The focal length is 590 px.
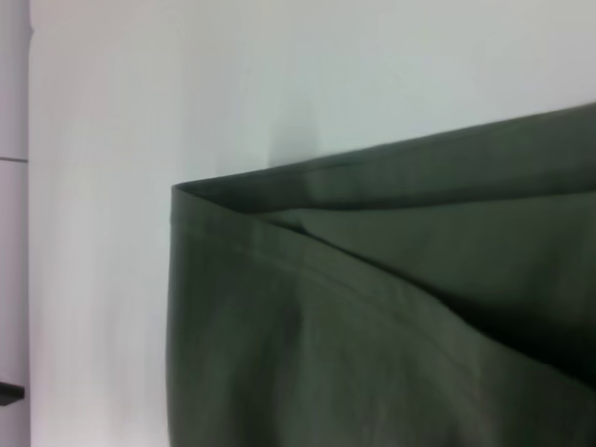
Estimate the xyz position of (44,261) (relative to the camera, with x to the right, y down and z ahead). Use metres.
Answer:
(-0.299, 0.045, 0.703)

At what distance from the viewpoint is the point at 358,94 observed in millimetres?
277

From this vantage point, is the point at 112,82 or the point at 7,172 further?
the point at 7,172

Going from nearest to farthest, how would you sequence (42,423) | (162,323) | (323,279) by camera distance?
(323,279)
(162,323)
(42,423)

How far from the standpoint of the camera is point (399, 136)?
257 millimetres

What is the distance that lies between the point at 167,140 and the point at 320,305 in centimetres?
20.4

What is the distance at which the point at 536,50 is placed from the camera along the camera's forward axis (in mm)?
207

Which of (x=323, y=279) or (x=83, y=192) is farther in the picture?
(x=83, y=192)

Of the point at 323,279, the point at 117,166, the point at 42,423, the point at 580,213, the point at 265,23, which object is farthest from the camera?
the point at 42,423

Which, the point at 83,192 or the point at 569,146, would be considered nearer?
the point at 569,146

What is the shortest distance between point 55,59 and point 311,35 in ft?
1.537

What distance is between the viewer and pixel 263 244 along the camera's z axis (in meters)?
0.326

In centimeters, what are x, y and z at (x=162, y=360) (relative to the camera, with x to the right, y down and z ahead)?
(-10.2, 10.3, 44.4)

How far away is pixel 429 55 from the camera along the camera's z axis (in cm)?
24.4

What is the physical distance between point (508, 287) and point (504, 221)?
2.4 centimetres

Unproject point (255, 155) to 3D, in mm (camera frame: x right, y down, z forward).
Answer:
(-25, -40, 345)

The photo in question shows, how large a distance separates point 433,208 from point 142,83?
0.313 m

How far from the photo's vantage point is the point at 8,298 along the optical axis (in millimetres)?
766

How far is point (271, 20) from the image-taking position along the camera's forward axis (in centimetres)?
33.4

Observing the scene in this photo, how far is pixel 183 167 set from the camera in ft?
1.366

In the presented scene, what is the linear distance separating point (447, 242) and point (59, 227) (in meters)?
0.530

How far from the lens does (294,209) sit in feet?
1.029
